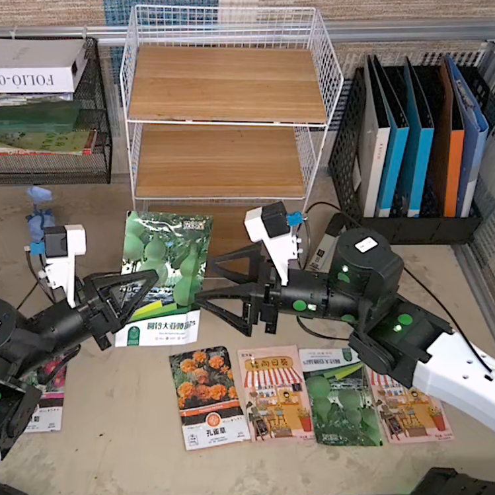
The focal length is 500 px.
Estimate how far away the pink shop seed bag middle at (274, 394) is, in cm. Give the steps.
Actual span ≈ 11.5 cm
Edges: (243, 398), (306, 390)
Apparent span = sqrt((306 - 243)^2 + (398 - 390)^2) = 64 px
Depth = focal length * actual span / apparent span = 500 * 11.5 / 64 = 89.8 cm
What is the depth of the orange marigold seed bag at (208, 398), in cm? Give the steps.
Actual span ≈ 11.5 cm
Edges: (177, 405), (240, 391)
Apparent span = sqrt((240 - 177)^2 + (405 - 391)^2) = 65 px
Depth = focal length * actual span / apparent span = 500 * 11.5 / 65 = 88.5 cm
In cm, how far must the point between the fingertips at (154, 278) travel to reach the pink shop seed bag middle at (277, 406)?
40.4
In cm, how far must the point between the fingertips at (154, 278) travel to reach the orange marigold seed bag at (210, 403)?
35.8
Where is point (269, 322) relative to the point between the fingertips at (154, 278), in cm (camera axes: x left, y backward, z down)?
-13.8, 4.2, 4.7
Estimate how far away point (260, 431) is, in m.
0.852
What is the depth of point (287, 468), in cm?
82.1
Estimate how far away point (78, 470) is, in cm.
81.6
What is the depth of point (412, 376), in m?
0.536
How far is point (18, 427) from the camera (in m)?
0.554
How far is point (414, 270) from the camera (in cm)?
106.1
